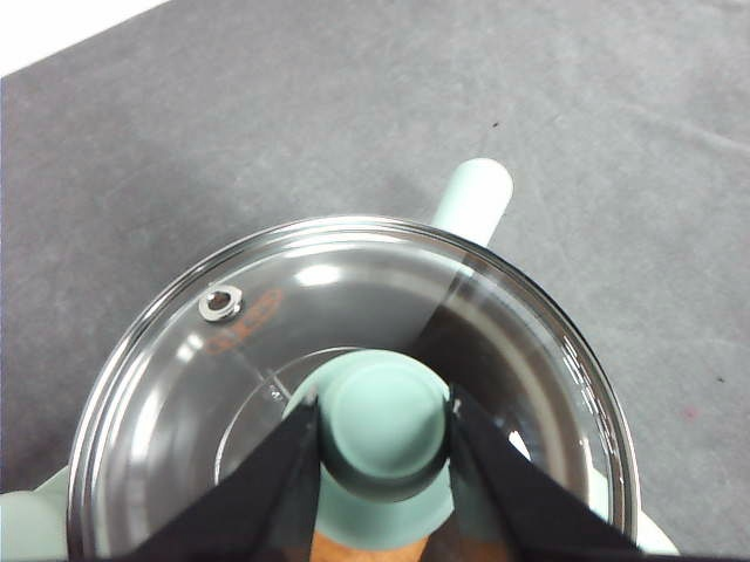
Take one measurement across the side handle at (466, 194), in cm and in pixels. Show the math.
Actual size ~ 3.2 cm
Edges: (446, 185), (504, 211)
Size in pixels = sqrt((504 - 446)**2 + (211 - 185)**2) = 64 px
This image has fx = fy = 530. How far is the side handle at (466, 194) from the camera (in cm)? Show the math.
Distance = focal length * actual size / size in pixels = 530 * 3.2 / 64 = 26.5 cm
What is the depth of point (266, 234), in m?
0.189
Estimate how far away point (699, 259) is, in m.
0.397
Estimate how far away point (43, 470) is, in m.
0.291
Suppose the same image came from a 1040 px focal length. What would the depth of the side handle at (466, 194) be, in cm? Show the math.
Distance = focal length * actual size / size in pixels = 1040 * 3.2 / 64 = 52.0 cm
